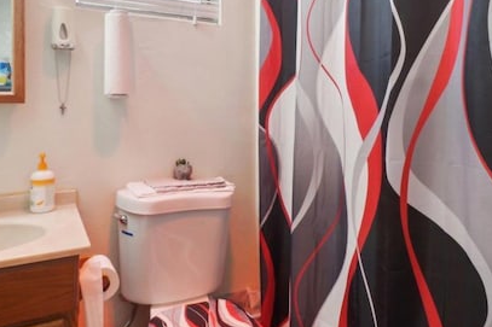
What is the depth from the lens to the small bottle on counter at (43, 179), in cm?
123.7
